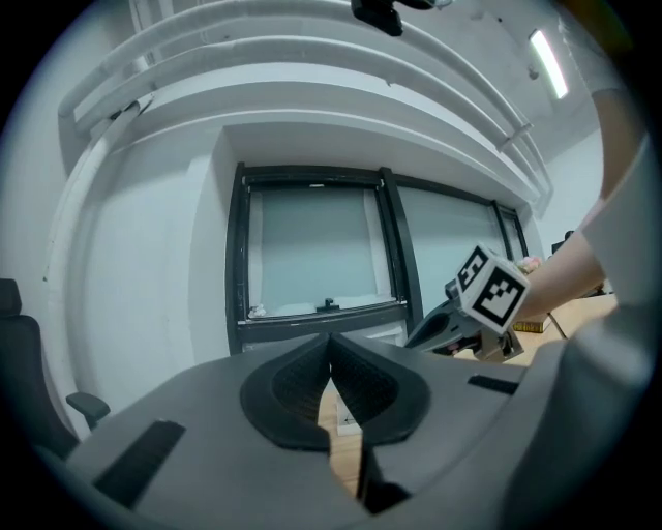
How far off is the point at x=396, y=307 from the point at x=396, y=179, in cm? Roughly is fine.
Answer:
86
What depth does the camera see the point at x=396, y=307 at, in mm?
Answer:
767
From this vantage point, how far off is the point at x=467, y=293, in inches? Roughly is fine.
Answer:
6
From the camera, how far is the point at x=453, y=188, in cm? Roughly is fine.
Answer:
115
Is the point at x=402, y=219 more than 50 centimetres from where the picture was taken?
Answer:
Yes.
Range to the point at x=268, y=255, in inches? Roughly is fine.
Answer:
30
